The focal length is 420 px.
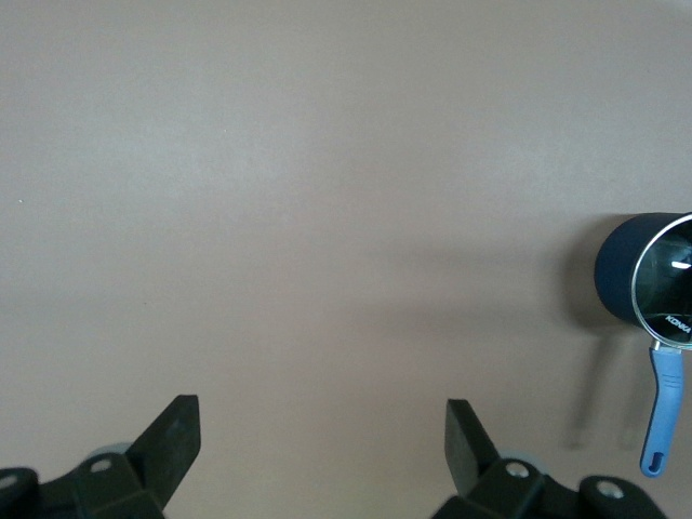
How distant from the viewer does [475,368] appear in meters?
0.607

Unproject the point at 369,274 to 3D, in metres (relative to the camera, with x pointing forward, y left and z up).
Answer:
(0.581, -0.027, -0.014)

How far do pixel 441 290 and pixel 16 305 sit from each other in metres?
0.588

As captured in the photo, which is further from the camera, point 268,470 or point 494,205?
point 268,470

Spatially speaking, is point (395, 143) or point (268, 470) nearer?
point (395, 143)

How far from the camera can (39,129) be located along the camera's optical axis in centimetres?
54.0

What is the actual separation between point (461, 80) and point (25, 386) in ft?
2.414

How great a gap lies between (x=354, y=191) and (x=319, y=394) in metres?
0.292

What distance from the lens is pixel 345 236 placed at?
22.51 inches

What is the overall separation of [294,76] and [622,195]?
47.4cm

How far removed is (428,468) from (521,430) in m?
0.151

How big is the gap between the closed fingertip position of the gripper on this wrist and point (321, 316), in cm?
42.5

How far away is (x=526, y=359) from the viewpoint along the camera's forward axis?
1.993 feet

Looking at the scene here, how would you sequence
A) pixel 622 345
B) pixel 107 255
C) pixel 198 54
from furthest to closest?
pixel 622 345, pixel 107 255, pixel 198 54

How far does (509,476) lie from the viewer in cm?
10.2

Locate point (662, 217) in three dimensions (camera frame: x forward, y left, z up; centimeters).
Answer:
(53.4, -40.2, 6.0)

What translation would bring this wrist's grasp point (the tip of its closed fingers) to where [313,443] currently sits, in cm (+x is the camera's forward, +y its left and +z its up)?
(45.2, 4.3, -20.3)

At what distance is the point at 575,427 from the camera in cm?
62.7

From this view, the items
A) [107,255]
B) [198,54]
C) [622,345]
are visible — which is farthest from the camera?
[622,345]

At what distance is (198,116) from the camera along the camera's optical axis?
0.543 metres

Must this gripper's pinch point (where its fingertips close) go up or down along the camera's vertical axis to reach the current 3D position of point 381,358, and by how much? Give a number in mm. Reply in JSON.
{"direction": "down", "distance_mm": 73}

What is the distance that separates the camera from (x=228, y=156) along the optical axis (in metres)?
0.552

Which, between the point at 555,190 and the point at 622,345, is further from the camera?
the point at 622,345

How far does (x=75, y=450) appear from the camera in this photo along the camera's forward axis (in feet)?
1.989

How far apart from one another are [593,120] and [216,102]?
1.644ft

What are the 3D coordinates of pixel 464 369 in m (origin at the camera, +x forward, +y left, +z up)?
(0.607, -0.167, -0.152)

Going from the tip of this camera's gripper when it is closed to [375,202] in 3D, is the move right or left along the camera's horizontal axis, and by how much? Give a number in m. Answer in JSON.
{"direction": "right", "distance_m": 0.046}
